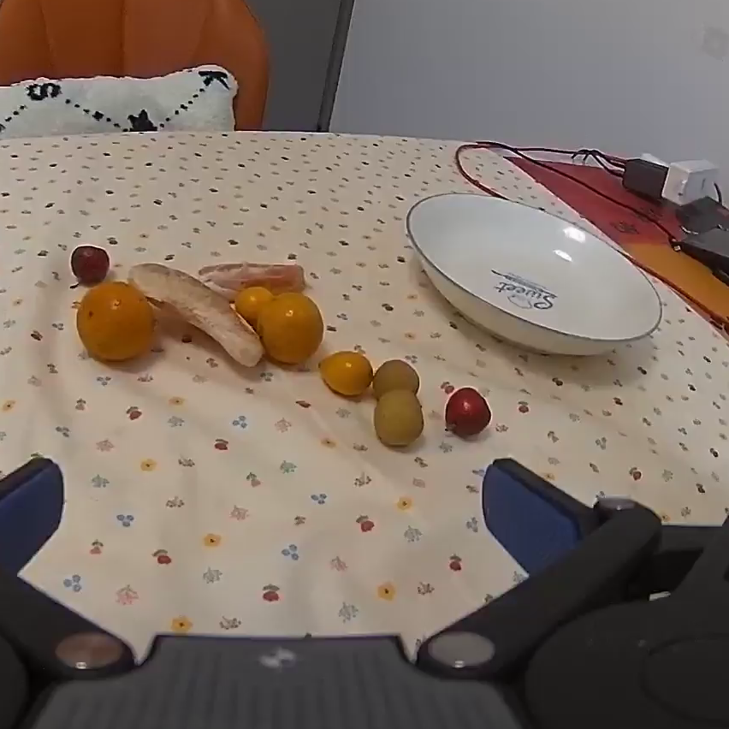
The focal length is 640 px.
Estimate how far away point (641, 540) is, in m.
0.080
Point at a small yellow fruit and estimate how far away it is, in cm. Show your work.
Location: (291, 326)
Edges: (278, 295), (304, 361)
Size in pixels = √((304 − 278)² + (361 − 295)²) = 71 px
Actual size ≈ 3.9 cm
Depth = focal length × actual size ÷ size in pixels = 640 × 3.9 ÷ 71 = 35.2 cm
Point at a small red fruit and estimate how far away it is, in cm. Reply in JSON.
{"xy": [466, 411], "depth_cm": 32.8}
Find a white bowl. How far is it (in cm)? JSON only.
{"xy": [524, 272], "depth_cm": 49.9}
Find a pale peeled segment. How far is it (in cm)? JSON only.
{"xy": [172, 287], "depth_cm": 35.8}
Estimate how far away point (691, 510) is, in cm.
30.1
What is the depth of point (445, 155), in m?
0.736
